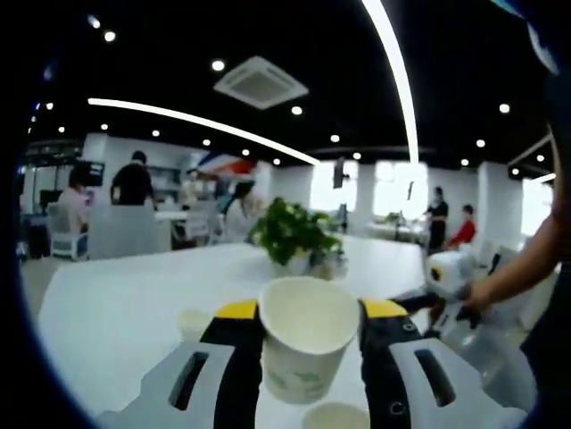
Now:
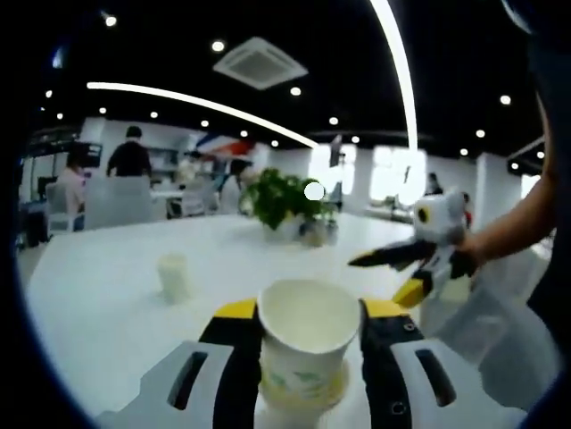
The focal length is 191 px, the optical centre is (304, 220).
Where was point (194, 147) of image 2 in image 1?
[196, 166]
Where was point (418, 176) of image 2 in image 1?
[421, 190]
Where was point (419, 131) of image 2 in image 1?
[420, 145]
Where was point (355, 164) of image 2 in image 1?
[357, 179]
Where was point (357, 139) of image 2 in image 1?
[358, 156]
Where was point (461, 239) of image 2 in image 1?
[469, 294]
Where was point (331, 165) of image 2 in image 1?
[335, 186]
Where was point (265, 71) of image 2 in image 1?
[266, 91]
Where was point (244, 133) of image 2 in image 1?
[245, 152]
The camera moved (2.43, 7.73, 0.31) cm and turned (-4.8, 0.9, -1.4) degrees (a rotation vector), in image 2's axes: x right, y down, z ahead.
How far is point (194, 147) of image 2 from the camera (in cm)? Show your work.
Same point in image 1: (196, 166)
Lens distortion: too large to triangulate
Estimated depth ≈ 443.1 cm
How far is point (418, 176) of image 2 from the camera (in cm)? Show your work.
Same point in image 1: (421, 190)
Lens distortion: too large to triangulate
Estimated depth ≈ 456.2 cm
